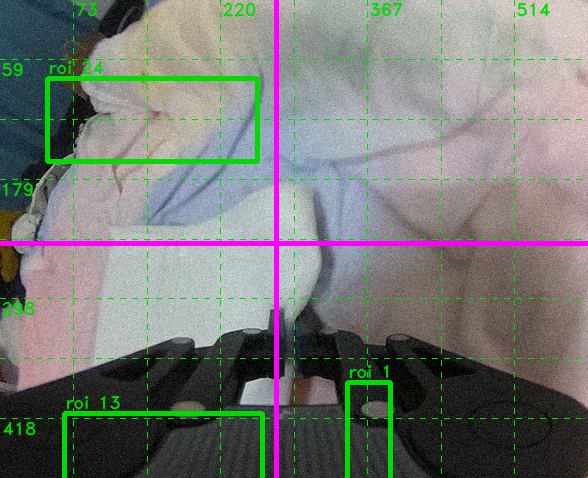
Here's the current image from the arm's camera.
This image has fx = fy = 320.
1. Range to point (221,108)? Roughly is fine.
~28 cm
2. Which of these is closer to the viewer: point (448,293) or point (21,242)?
point (448,293)
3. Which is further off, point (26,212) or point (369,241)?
point (26,212)
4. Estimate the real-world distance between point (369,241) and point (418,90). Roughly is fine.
~8 cm
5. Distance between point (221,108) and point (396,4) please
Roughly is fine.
~19 cm
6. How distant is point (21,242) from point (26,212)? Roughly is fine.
~11 cm
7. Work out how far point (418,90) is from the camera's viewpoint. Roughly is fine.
~15 cm
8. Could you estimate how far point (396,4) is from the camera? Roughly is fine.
~13 cm
